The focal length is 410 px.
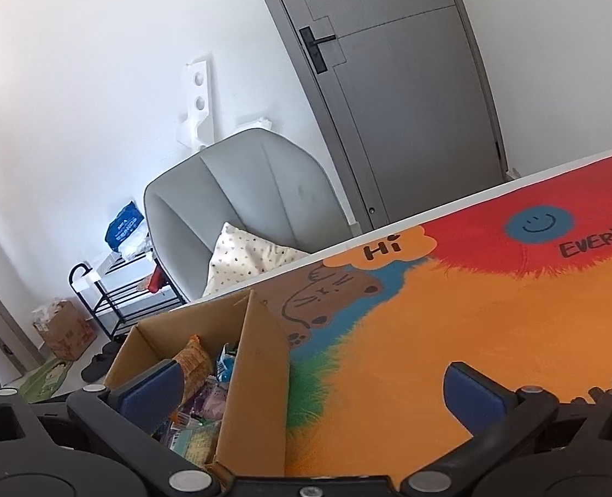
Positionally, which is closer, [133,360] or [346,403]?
[346,403]

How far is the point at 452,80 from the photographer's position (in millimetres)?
1797

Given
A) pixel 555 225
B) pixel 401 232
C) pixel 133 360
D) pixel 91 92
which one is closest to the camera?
pixel 133 360

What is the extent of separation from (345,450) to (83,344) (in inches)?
100.82

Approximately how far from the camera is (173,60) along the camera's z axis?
1.760 metres

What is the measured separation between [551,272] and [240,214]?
79.4 cm

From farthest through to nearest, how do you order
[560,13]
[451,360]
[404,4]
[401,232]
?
[404,4]
[560,13]
[401,232]
[451,360]

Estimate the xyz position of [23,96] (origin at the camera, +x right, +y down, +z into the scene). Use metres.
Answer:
(-1.596, -0.877, 1.790)

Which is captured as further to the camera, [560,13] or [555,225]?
[560,13]

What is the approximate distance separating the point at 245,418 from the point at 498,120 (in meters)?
2.048

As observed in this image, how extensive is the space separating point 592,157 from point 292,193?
0.711m

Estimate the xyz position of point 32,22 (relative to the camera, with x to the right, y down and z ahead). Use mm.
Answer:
(-1490, -1252, 1598)

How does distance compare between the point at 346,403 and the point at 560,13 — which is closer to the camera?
the point at 346,403

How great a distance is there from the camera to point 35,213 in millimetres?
2126

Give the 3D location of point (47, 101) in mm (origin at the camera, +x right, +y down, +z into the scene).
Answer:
(-1424, -826, 1817)

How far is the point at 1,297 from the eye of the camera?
2.232m

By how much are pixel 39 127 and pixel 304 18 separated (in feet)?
5.086

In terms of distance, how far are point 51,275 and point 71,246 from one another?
0.324 metres

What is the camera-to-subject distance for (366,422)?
0.329 m

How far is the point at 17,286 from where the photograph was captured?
2.343 meters

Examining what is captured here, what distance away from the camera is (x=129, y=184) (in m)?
2.055

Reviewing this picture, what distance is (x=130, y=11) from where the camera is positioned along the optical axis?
163.2 centimetres

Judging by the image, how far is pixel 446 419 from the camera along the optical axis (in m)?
0.298
